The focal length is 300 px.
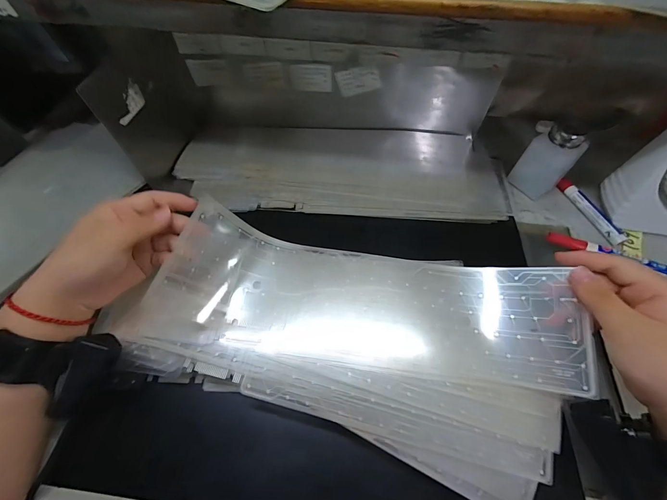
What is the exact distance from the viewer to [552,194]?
45.2cm

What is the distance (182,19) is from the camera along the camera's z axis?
0.857ft

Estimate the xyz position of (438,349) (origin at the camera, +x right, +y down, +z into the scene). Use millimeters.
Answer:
(101, 96, 293)

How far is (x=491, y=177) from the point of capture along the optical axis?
0.45m

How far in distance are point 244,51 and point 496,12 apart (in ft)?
1.07

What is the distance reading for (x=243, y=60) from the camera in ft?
1.46

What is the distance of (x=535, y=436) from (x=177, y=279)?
347mm

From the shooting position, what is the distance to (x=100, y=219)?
0.28m

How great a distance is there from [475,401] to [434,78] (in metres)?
0.42

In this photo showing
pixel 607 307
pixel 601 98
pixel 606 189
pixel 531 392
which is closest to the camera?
pixel 607 307

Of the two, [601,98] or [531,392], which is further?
[601,98]

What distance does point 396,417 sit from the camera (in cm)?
27.1

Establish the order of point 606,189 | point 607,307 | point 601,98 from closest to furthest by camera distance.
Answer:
point 607,307 → point 606,189 → point 601,98

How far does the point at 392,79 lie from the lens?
1.433 ft

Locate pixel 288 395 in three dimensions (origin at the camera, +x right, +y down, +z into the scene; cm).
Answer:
(-4.1, 13.4, 27.9)

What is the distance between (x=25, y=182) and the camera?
42.2 centimetres

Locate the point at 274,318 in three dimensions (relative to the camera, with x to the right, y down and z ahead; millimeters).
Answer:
(-60, 69, 309)

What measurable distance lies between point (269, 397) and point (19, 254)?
1.315ft

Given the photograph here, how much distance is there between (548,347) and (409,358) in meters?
0.13

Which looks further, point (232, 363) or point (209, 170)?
point (209, 170)

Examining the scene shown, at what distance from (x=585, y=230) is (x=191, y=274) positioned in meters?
0.50

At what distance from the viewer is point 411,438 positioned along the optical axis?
26.7 centimetres

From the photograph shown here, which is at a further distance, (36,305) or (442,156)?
(442,156)
